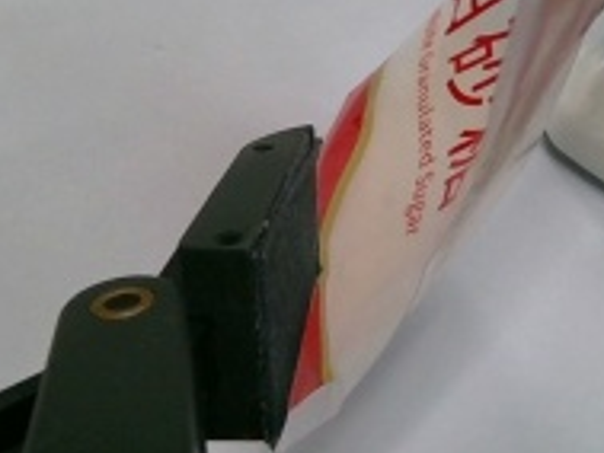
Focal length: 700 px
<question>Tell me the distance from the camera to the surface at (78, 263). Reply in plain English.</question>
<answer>22 centimeters from the camera.</answer>
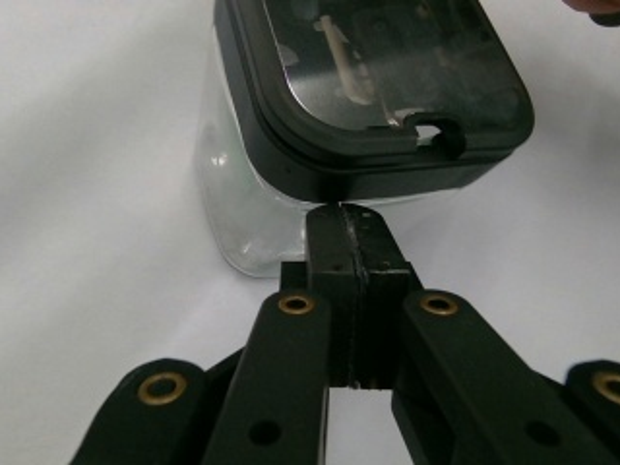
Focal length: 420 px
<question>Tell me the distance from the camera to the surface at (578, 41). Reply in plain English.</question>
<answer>29 centimeters from the camera.</answer>
